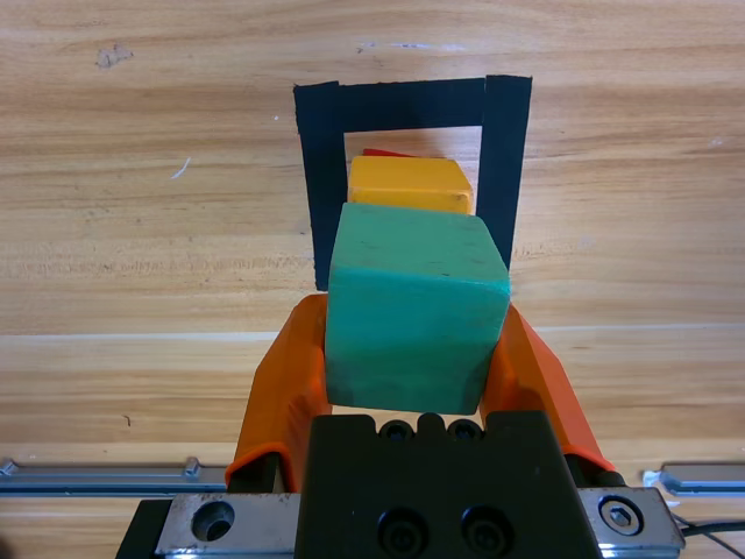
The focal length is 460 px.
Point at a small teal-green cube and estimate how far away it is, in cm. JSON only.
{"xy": [412, 306], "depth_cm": 10.6}
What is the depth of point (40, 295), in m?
0.256
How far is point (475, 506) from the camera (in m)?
0.066
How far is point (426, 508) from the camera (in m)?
0.065
